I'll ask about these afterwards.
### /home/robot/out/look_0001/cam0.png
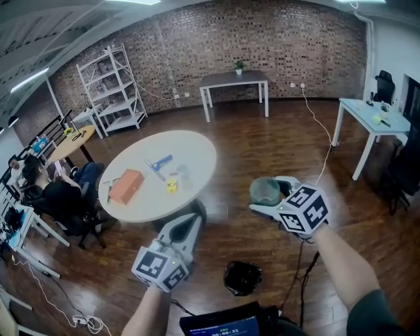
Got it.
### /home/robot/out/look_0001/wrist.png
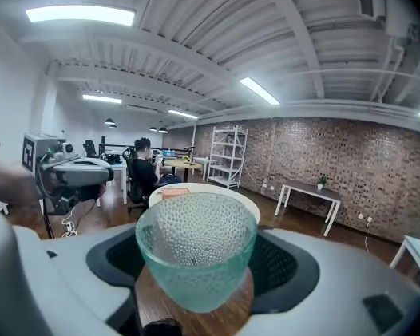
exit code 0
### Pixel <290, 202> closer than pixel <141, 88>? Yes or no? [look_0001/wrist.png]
No

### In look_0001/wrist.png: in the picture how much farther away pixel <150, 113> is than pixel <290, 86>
The camera's distance to pixel <150, 113> is greater than its distance to pixel <290, 86> by 2.66 m.

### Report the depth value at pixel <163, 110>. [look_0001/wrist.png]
Along the camera's viewing axis, pixel <163, 110> is 4.41 m out.

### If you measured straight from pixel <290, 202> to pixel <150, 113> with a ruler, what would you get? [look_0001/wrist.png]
The distance separating pixel <290, 202> and pixel <150, 113> is roughly 6.28 m.

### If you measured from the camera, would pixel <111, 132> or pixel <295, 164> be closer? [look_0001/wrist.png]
Between pixel <111, 132> and pixel <295, 164>, the lens is nearest to pixel <295, 164>.

